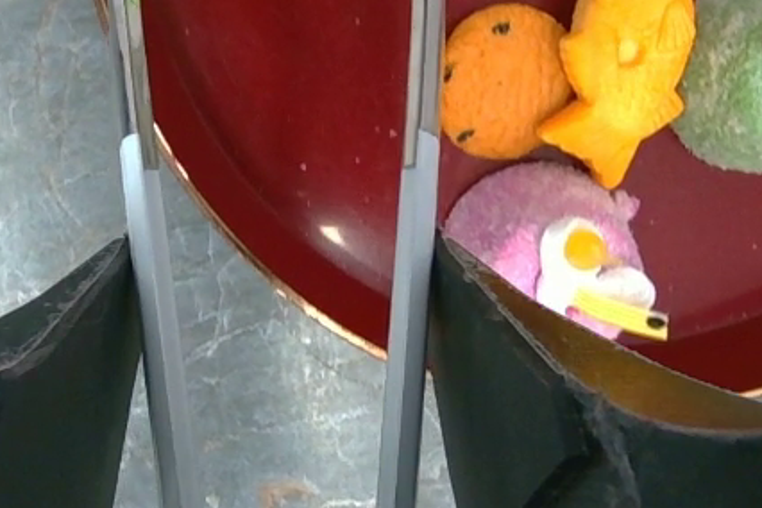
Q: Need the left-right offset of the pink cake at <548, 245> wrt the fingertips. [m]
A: 0.067 m right
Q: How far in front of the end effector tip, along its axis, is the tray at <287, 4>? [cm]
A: 8.9 cm
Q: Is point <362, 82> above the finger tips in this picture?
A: yes
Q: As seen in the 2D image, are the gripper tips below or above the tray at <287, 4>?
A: below
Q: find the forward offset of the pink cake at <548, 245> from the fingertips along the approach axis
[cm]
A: 2.8 cm
